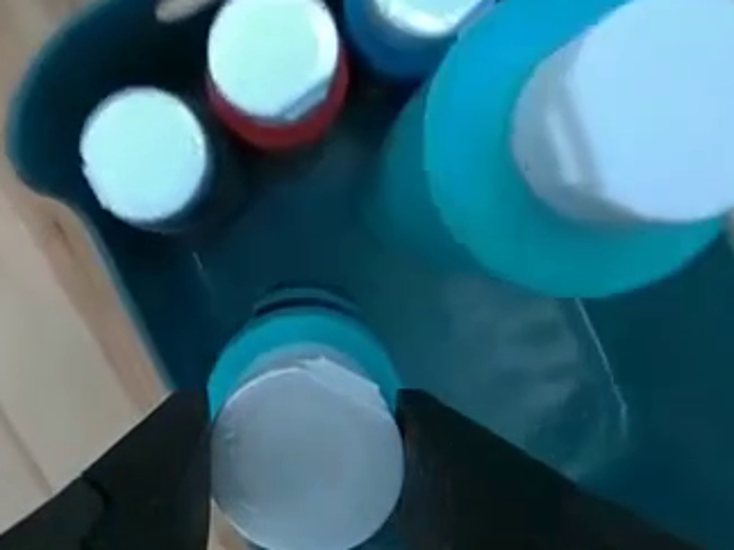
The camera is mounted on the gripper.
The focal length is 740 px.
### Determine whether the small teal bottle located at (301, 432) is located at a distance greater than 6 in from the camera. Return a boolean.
False

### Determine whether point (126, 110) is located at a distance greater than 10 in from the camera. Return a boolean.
False

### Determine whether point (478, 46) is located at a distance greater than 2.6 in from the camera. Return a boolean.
True

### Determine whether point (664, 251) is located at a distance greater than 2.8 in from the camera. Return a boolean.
True

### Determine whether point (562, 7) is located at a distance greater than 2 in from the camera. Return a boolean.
True

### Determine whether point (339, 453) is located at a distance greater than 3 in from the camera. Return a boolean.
True

